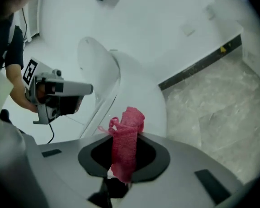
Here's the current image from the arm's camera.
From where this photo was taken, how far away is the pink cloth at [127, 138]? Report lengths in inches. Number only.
3.5
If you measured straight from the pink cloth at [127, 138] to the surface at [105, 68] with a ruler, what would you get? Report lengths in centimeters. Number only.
36.6
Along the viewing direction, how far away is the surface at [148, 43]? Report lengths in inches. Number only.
16.6
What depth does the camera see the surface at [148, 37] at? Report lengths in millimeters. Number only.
382
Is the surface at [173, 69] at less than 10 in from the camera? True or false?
False.
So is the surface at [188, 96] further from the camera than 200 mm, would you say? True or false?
True.
